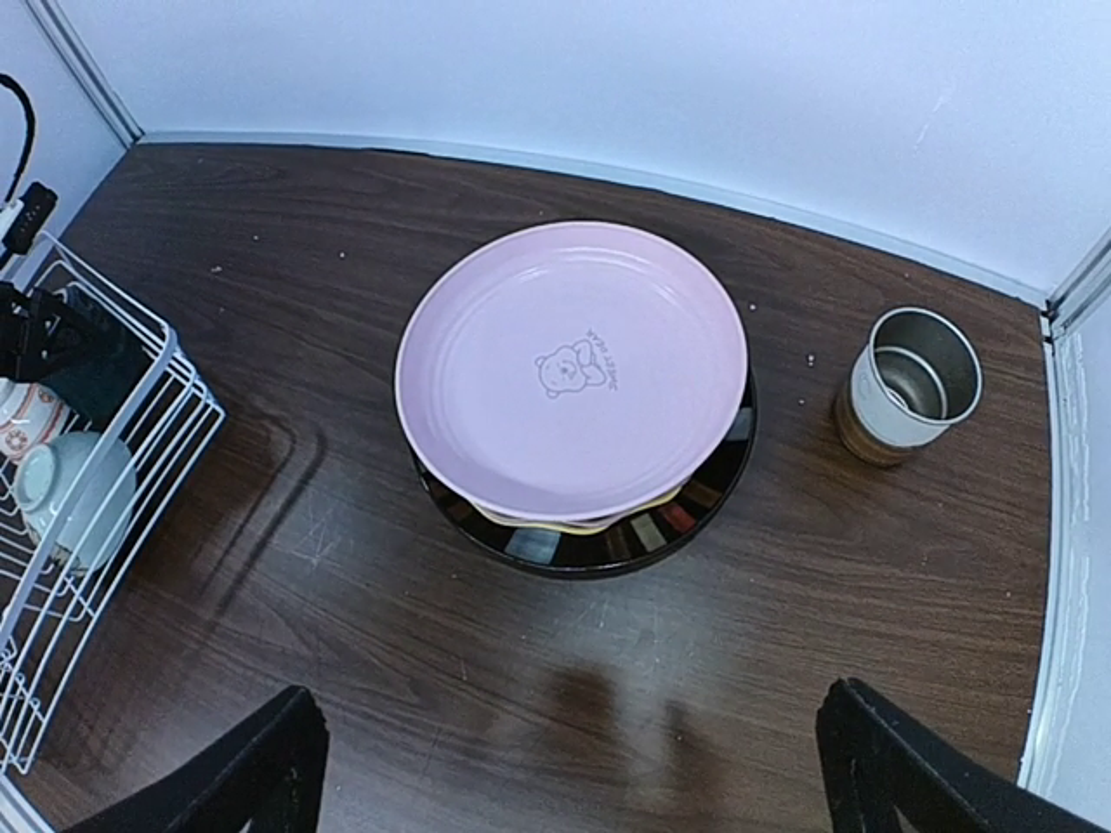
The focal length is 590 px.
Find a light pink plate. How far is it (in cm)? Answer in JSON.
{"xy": [573, 365], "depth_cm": 34.6}
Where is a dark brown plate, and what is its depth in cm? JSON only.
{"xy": [573, 544], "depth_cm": 32.8}
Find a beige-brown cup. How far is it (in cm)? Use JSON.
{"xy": [907, 384], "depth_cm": 35.7}
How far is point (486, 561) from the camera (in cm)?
35.3
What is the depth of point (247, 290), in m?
0.466
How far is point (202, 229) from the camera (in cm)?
51.3
